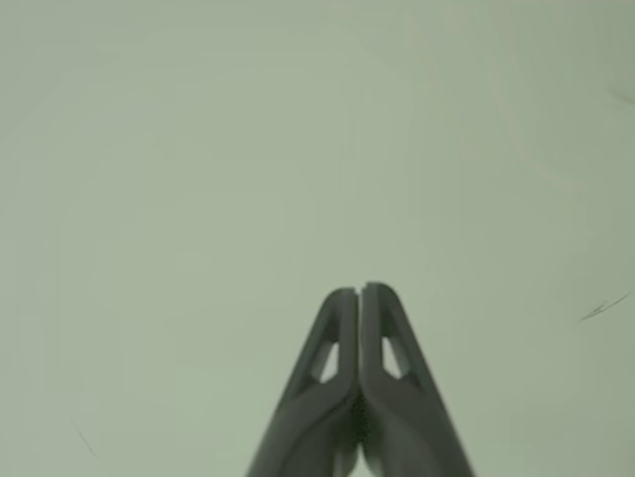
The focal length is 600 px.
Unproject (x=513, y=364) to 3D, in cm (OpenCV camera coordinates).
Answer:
(24.1, 15.4, 71.1)

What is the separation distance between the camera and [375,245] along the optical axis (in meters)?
0.609

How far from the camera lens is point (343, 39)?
19.50 inches

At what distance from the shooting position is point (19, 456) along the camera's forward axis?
70.3 centimetres

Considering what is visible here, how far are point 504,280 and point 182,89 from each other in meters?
0.381

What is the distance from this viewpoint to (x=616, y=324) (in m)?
0.683

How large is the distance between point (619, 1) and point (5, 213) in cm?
55.3

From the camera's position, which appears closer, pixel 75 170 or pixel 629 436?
pixel 75 170

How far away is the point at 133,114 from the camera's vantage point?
0.521 m

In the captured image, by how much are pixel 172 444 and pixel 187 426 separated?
0.100 feet

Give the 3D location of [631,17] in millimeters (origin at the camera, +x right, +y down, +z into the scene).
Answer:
(261, -182, 496)

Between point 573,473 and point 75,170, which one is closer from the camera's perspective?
point 75,170

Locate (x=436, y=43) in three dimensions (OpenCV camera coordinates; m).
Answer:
(0.100, -0.160, 0.501)

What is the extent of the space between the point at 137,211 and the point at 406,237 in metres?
0.263

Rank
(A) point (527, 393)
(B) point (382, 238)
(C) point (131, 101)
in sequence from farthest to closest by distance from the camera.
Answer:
(A) point (527, 393), (B) point (382, 238), (C) point (131, 101)

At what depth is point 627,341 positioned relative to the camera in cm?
69.9

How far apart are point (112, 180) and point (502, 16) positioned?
363 millimetres

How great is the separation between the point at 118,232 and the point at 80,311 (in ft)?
0.319

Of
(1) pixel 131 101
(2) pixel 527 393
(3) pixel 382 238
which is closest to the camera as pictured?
(1) pixel 131 101

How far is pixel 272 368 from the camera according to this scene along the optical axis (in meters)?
0.678

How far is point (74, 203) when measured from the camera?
1.822 ft

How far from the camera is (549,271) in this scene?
0.635 m

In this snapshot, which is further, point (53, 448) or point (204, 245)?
point (53, 448)
